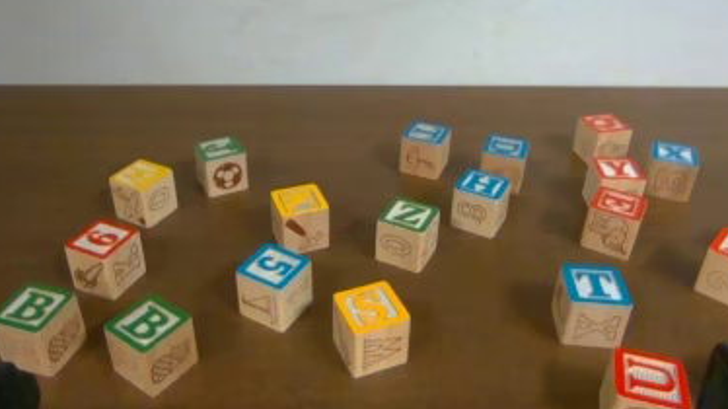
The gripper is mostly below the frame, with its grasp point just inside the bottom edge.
- How far do I need to slide sideways to line up with the block at [34, 324]?
- 15.0 centimetres to the left.
- Left of the end effector or right of it, where's the cube at [150, 337]?
- Left.
- how far in front of the tool tip is the block at [34, 324], along the approach
- About 16.5 centimetres.
- Along the gripper's forward direction, how far do the fingertips have left to the cube at [150, 337]?
- About 15.8 centimetres.
